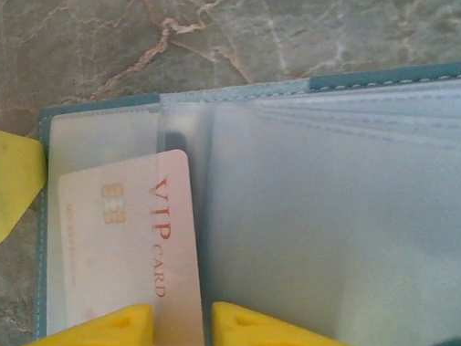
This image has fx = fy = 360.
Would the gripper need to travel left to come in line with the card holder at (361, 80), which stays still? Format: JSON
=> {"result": false}
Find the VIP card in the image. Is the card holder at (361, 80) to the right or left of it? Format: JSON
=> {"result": "right"}
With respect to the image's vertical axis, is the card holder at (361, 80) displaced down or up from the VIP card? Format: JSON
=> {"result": "up"}
